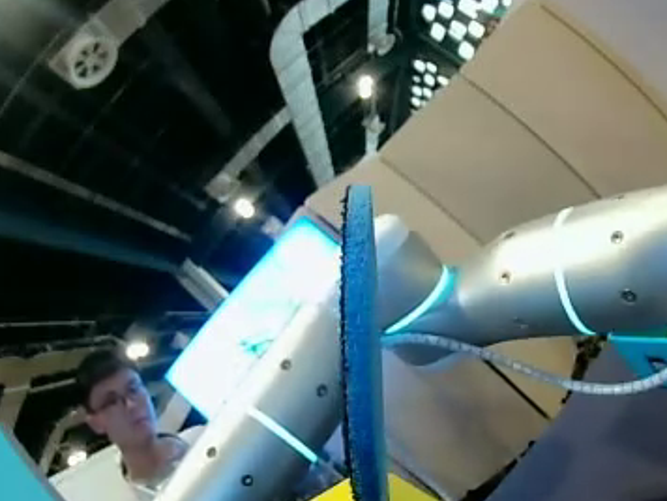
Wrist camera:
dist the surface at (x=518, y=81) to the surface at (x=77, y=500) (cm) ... 405
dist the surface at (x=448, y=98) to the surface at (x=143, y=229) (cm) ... 503
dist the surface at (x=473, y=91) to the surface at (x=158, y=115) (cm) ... 397
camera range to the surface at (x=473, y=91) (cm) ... 232
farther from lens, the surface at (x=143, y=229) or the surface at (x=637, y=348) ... surface at (x=143, y=229)
